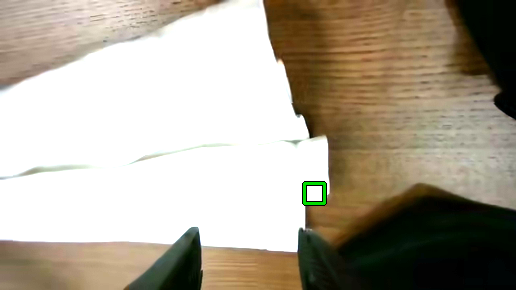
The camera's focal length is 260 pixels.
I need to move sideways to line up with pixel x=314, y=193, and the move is 3.7 centimeters to the right.
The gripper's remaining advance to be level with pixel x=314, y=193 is 6.7 centimeters.
